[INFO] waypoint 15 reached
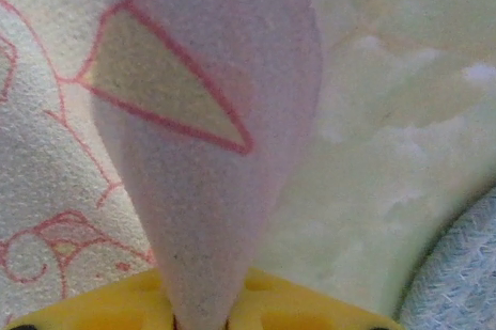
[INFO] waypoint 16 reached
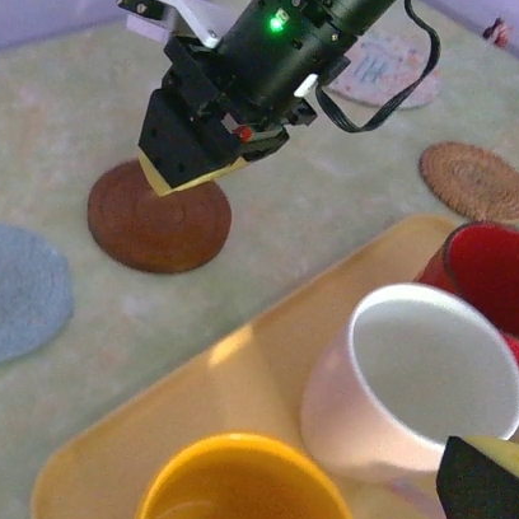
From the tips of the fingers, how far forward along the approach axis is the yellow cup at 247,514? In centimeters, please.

9.0 centimetres

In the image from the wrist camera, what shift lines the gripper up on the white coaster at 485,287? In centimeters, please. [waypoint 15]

right by 8.0 centimetres / down by 2.5 centimetres

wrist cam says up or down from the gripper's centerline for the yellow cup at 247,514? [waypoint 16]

down

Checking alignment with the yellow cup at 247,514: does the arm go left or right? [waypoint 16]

right

